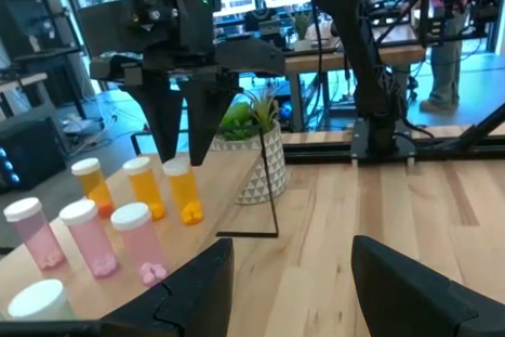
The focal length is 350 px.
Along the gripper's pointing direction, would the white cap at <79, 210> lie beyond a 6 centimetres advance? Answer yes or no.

Yes.

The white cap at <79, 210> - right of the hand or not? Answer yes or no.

No.

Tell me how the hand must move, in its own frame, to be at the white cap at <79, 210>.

Left 14.8 centimetres, down 4.9 centimetres, forward 14.7 centimetres.

